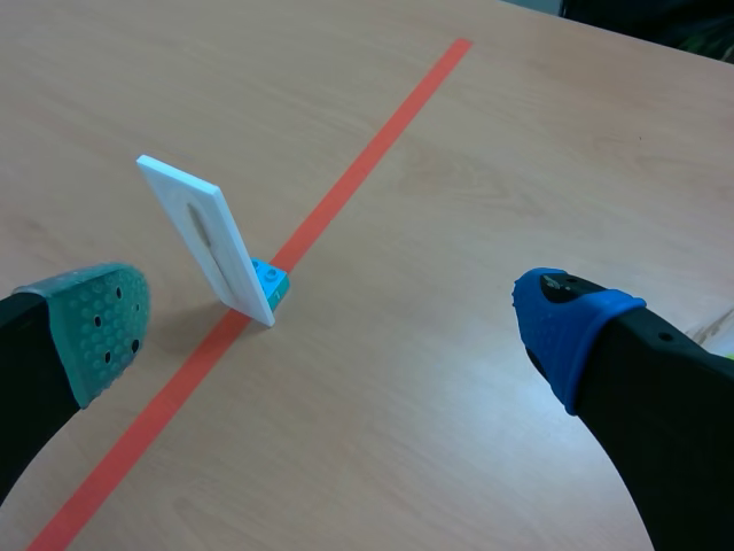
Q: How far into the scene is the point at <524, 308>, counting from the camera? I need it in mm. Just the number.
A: 107
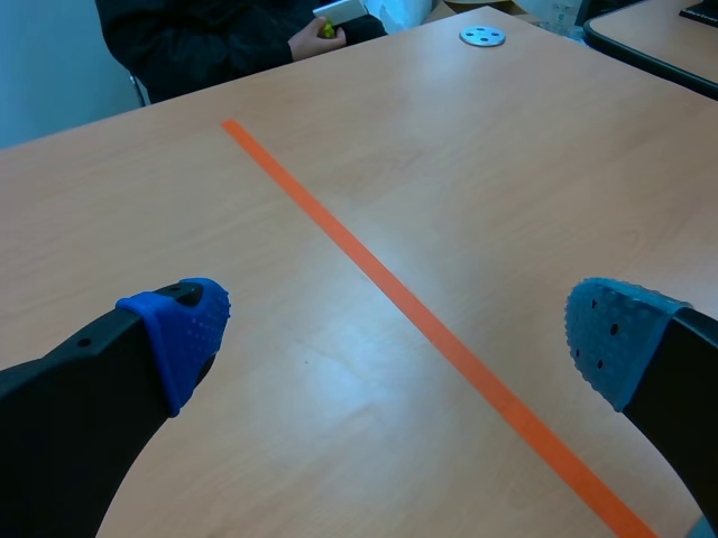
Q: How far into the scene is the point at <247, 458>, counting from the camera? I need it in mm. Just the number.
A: 295
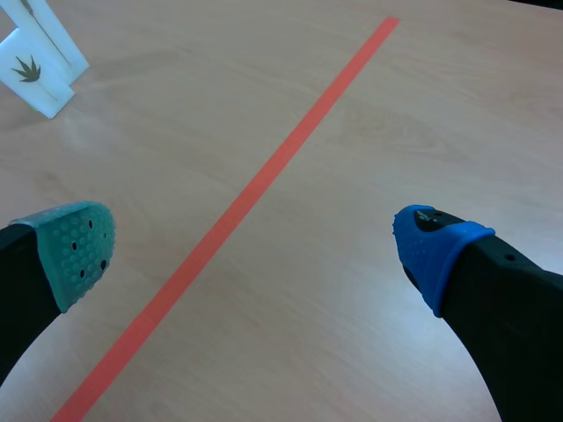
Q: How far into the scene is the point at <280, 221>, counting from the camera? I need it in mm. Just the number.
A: 332
